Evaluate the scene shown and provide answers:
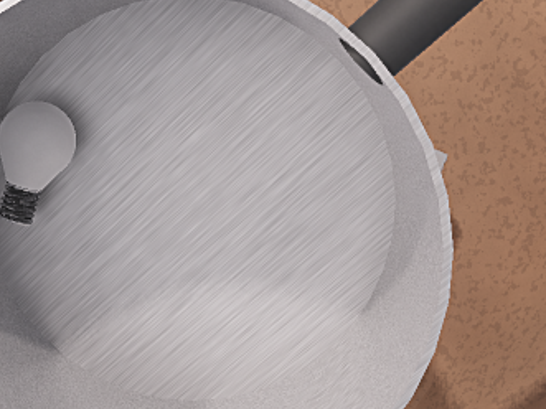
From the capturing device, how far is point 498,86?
58.8 centimetres

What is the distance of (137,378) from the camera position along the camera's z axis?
440 millimetres

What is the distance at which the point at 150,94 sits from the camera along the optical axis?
41.8cm

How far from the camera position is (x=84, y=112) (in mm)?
420

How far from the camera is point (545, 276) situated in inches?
22.71

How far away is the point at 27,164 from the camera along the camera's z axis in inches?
15.40
